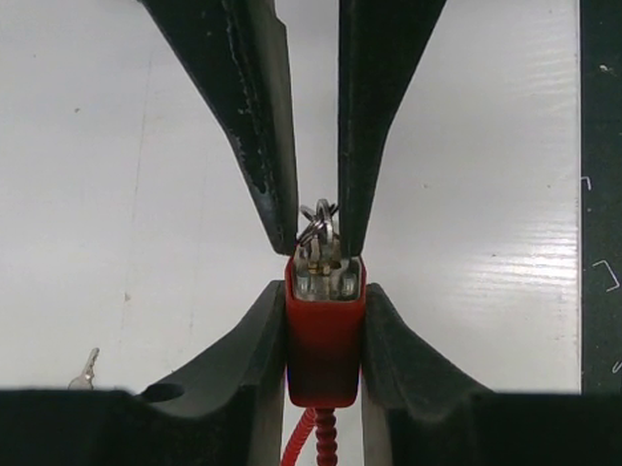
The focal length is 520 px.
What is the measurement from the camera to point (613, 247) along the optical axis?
22.1 cm

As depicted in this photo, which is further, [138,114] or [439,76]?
[138,114]

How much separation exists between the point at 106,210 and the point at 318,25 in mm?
165

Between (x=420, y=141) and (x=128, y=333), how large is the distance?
19.4cm

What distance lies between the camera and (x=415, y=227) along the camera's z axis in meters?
0.241

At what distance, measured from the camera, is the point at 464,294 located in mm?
229

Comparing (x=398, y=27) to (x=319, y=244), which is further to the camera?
(x=319, y=244)

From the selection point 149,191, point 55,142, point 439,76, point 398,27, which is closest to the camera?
point 398,27

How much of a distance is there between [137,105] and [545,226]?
9.50 inches

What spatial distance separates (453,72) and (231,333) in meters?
0.189

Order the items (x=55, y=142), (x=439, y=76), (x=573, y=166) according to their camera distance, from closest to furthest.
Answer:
1. (x=573, y=166)
2. (x=439, y=76)
3. (x=55, y=142)

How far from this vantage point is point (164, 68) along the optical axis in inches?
12.33

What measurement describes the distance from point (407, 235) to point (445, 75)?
0.080 meters

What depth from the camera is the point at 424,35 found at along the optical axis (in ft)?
0.258

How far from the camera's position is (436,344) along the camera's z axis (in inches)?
9.09

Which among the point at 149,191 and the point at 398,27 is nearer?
the point at 398,27

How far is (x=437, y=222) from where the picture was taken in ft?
0.779

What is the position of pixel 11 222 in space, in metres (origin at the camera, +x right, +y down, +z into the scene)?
(-0.197, -0.007, 0.348)

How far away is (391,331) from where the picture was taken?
10.5 centimetres

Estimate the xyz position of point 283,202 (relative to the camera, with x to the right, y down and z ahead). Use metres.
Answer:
(-0.006, -0.006, 0.110)

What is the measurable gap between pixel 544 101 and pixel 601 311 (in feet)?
0.316

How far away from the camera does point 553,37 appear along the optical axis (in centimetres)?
22.7

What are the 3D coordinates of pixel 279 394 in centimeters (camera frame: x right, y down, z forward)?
(-0.7, 3.7, 11.8)
